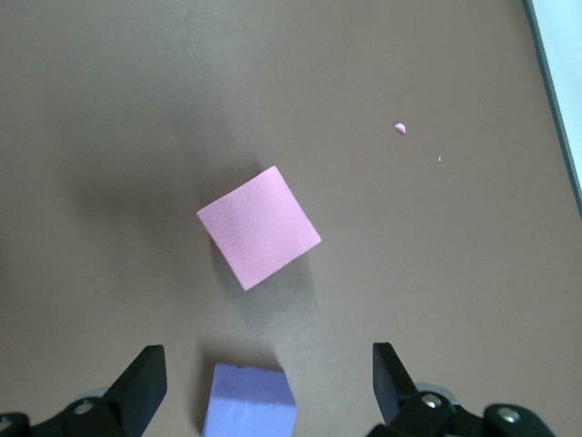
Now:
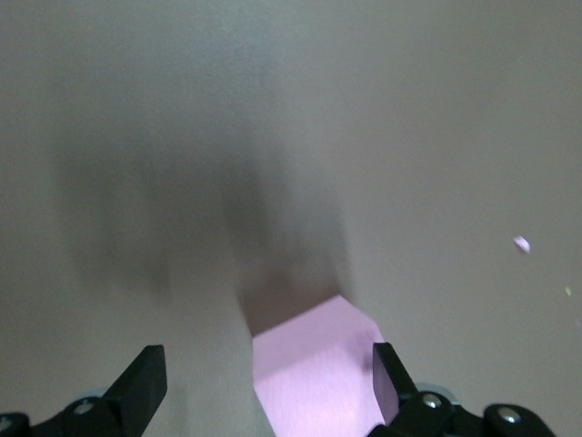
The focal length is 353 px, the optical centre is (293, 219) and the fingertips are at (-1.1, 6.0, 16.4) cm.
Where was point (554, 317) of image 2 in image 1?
[431, 179]
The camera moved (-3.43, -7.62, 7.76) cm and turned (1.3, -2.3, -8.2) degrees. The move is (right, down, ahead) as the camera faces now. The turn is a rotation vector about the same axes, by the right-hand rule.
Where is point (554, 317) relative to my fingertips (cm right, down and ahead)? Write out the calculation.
Same point in image 1: (431, 179)
Lens distortion: small
Without the rotation = (431, 179) rotated by (-1.3, 2.3, 8.2) degrees = (451, 208)
Disparity in y = 208 - 317 = -109 px
Pixels from centre = 208 - 219 = -11 px
Depth = (focal length * move down - pixels from centre * move ahead) / disparity = (353 * (-7.62) - (-11) * 7.76) / (-109) = (-2689.86 - (-85.36)) / (-109) = -2604.5 / (-109) = 23.9 cm
Right of the camera ≈ 17.9 cm
Down from the camera ≈ 6.7 cm
Offset = (right, down, depth) - fingertips = (17.9, 6.7, 23.9) - (-1.1, 6.0, 16.4) = (19.0, 0.7, 7.5) cm
If I closed now, would that point be between the fingertips? no
